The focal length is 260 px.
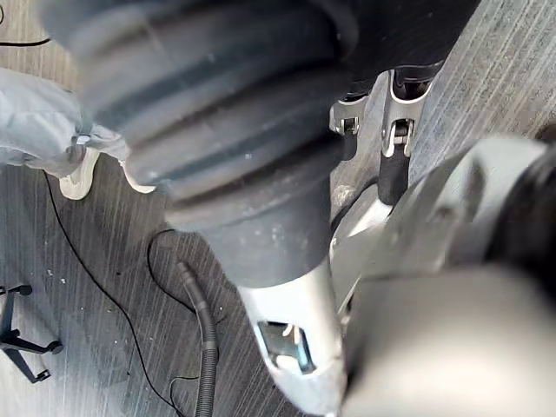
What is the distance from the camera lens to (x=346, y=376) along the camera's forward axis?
2.86 inches

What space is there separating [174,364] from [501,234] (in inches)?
43.23

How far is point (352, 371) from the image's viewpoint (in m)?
0.076

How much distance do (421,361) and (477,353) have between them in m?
0.018

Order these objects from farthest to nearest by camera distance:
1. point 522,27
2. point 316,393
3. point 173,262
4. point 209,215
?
point 173,262 > point 522,27 > point 316,393 > point 209,215

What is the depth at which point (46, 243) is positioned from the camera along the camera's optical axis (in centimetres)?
108.5

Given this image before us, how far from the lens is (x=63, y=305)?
1.126 meters

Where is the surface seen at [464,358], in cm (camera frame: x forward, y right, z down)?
(6.8, 5.0, 3.6)

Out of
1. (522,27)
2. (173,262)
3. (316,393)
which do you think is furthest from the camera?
(173,262)

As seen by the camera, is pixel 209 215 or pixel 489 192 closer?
pixel 209 215

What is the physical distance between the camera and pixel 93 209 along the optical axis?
36.94 inches

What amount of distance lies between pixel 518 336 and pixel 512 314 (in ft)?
0.049

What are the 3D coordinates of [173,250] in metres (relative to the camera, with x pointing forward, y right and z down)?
(0.843, -0.315, 0.101)

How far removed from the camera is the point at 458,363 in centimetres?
6.2

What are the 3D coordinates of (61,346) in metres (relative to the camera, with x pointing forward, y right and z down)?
(1.199, -0.966, 0.583)

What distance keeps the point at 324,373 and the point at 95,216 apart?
42.85 inches

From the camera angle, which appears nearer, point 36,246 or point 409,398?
point 409,398

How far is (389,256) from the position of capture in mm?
111

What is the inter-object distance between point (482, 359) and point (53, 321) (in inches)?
62.37

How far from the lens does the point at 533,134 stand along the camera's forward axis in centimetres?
48.5

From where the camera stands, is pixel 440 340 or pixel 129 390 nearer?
pixel 440 340

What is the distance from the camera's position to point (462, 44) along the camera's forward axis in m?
0.494

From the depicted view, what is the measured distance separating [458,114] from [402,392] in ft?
2.033
